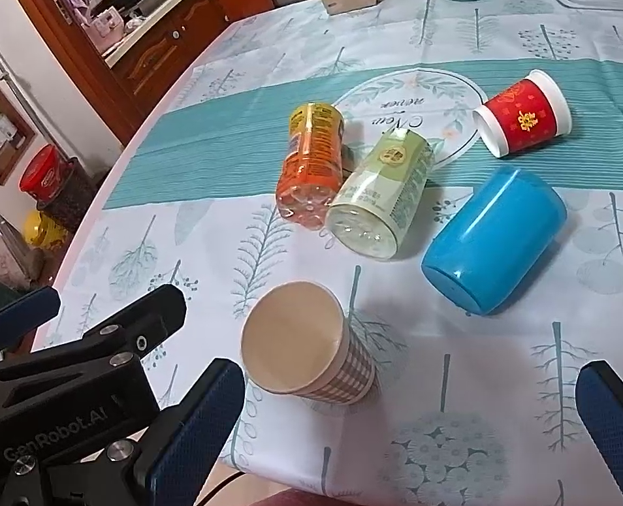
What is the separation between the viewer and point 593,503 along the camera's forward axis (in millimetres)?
175

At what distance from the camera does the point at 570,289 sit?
0.858 feet

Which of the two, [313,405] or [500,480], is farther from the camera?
[313,405]

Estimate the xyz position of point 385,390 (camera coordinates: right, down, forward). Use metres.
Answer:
(0.053, 0.104, 0.285)

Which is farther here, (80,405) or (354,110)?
(354,110)

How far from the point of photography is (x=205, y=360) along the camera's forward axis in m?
0.372

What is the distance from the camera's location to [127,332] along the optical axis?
0.422 ft

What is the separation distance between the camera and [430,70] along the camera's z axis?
1.597 feet

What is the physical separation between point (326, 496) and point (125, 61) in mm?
1844

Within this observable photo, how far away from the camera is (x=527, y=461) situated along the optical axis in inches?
8.38

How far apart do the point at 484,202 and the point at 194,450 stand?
9.99 inches

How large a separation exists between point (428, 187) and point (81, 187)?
1661mm

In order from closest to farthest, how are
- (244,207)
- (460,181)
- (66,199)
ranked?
1. (460,181)
2. (244,207)
3. (66,199)

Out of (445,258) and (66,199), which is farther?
(66,199)

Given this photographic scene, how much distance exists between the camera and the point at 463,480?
0.742 ft

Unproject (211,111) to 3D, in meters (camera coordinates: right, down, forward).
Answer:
(-0.183, -0.241, 0.656)

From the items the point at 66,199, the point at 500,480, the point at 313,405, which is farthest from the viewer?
the point at 66,199

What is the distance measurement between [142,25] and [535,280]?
77.26 inches

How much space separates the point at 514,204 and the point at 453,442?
177 millimetres

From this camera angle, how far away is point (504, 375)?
25.3 centimetres

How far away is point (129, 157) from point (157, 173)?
153 mm

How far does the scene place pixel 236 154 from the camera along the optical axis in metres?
0.542

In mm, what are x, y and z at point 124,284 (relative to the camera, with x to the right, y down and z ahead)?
(-255, 40, 497)
